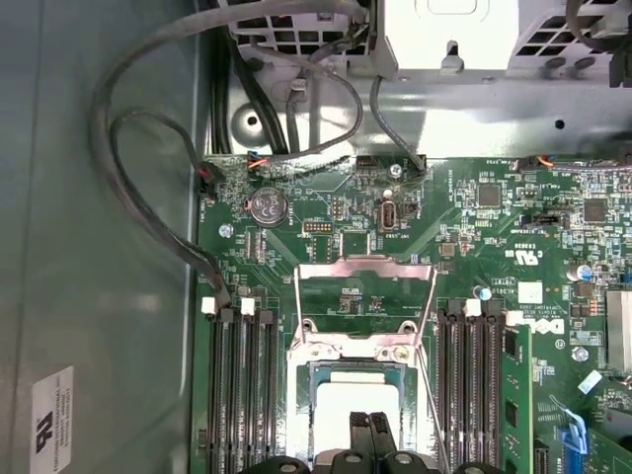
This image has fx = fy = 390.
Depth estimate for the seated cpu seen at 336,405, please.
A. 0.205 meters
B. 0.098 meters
A

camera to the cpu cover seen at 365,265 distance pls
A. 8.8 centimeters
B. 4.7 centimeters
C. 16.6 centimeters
C

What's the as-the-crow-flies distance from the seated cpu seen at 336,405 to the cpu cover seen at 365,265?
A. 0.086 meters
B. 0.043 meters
A

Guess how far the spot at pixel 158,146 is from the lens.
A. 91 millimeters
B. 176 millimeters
B

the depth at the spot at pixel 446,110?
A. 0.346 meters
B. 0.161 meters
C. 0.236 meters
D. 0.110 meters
C

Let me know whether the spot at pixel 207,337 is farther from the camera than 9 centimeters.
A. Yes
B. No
A

